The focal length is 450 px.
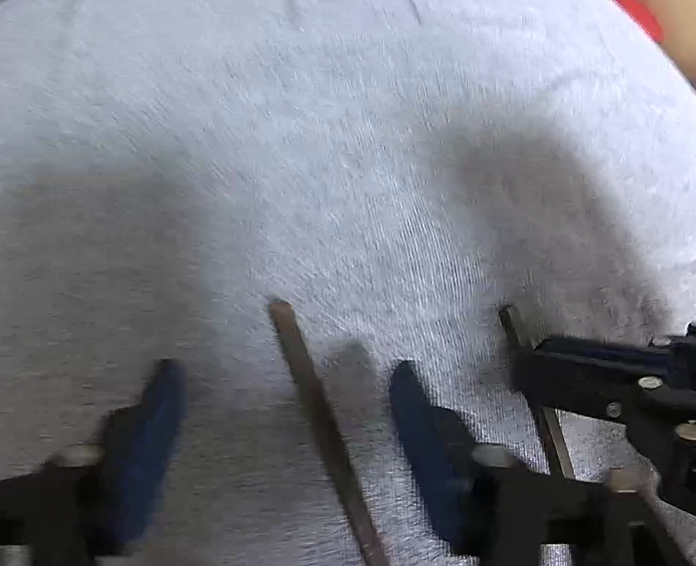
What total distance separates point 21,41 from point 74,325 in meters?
0.152

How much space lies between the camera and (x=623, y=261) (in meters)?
0.189

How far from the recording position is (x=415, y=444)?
10.0 centimetres

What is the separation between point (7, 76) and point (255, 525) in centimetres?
21.3

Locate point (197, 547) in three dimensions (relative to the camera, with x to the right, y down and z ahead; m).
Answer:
(-0.043, 0.082, 0.115)

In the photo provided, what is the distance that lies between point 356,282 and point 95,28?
17.0 cm

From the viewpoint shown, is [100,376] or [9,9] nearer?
[100,376]

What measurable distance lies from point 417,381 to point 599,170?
0.168m

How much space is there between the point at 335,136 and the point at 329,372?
9.1 cm

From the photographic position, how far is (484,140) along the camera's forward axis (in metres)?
0.189

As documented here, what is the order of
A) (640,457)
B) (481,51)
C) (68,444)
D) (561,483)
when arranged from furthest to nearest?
(481,51), (640,457), (68,444), (561,483)

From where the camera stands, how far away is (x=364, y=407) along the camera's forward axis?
14.0cm

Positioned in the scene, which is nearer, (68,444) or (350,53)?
(68,444)

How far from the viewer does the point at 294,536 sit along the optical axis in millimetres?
123

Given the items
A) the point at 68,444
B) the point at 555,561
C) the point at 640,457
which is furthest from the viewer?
the point at 640,457

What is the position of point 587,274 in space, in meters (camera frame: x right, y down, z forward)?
(0.107, -0.002, 0.180)

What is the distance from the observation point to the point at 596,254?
0.185 m

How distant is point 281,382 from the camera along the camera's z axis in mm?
137

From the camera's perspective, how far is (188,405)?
128mm

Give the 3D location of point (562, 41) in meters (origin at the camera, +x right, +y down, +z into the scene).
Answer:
(0.147, -0.152, 0.239)

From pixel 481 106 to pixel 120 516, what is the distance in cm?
20.9

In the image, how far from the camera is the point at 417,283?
15.8 centimetres

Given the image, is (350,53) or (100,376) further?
(350,53)
